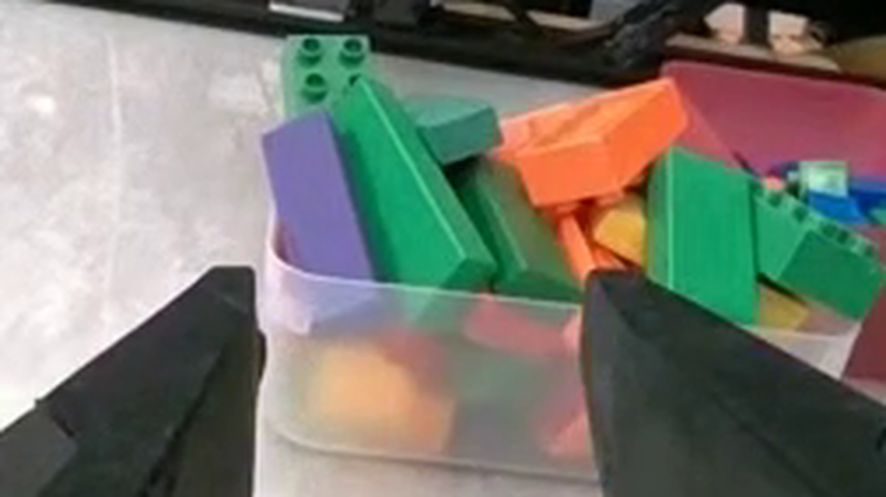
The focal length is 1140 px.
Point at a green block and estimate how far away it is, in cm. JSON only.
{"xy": [428, 253], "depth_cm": 34.2}
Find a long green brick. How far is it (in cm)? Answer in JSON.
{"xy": [327, 61], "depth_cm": 43.4}
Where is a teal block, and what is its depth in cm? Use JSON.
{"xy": [460, 124], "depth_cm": 37.9}
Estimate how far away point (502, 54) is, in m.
0.740
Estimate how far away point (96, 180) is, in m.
0.534
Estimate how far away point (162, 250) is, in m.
0.479
